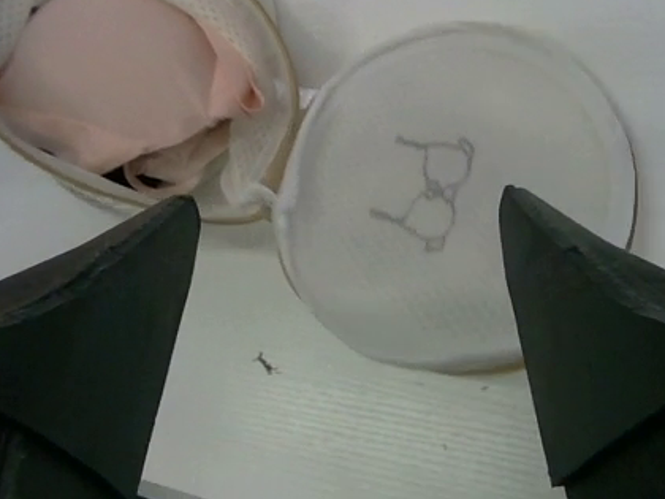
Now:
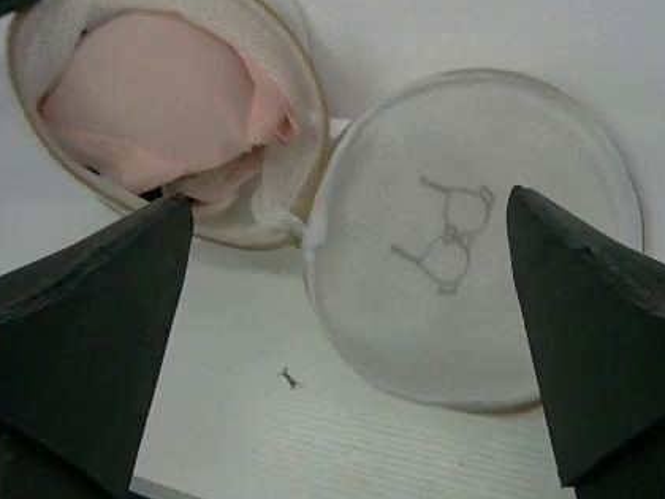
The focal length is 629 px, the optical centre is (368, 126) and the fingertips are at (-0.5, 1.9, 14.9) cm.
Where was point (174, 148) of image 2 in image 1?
[133, 126]
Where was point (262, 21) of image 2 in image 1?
out of view
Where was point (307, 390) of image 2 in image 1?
[284, 375]
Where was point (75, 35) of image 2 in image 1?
[25, 11]
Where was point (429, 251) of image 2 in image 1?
[411, 209]
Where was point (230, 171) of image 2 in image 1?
[194, 148]
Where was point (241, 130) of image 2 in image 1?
[203, 104]
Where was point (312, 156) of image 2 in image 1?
[282, 128]
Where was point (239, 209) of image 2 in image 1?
[208, 189]
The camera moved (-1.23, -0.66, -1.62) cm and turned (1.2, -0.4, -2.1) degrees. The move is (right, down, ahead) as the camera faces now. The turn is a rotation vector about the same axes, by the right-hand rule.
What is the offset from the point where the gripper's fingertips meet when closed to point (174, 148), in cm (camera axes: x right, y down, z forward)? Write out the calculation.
Match in image 1: (133, 126)
Lens distortion: small
With the camera's turn undone = (133, 126) rotated by (-1.2, 0.4, 2.1) degrees = (138, 131)
Parallax in x = 138 - 174 = -36 px
Pixels from centre = 138 - 368 = -230 px
Depth = (focal length · move right - pixels from centre · move ahead) / parallax = (629 · (-1.23) - (-230) · (-1.62)) / (-36) = (-773.67 - 372.6) / (-36) = -1146.27 / (-36) = 31.8 cm
Right of the camera = (x - centre x) · depth / focal length = (174 - 368) · 31.8 / 629 = -9.8 cm
Down from the camera = (y - centre y) · depth / focal length = (148 - 126) · 31.8 / 629 = 1.1 cm
From the fingertips = (right, down, depth) - fingertips = (-9.8, 1.1, 31.8) - (-0.5, 1.9, 14.9) = (-9.3, -0.8, 16.9) cm
Between the fingers? no
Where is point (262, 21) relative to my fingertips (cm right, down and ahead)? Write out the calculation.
Match in image 1: out of view, so can't triangulate
Depth by eye ≈ 32.6 cm
Right of the camera = (x - centre x) · depth / focal length = (262 - 368) · 32.6 / 629 = -5.5 cm
Down from the camera = (y - centre y) · depth / focal length = (21 - 126) · 32.6 / 629 = -5.4 cm
From the fingertips = (right, down, depth) - fingertips = (-5.5, -5.4, 32.6) - (-0.5, 1.9, 14.9) = (-5.0, -7.3, 17.7) cm
Between the fingers? no
